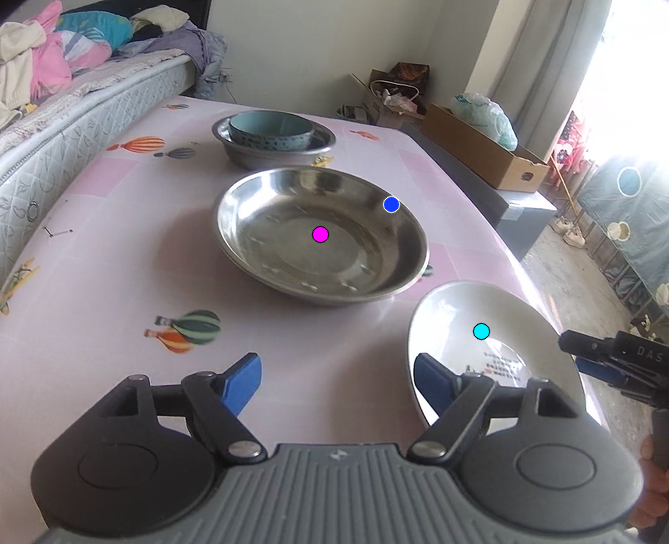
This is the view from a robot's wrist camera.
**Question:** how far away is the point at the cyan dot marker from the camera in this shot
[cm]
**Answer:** About 26 cm.

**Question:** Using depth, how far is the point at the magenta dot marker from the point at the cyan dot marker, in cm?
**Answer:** About 18 cm.

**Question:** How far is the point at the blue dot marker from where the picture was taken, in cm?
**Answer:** About 33 cm.

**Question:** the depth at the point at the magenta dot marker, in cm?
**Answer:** About 31 cm.

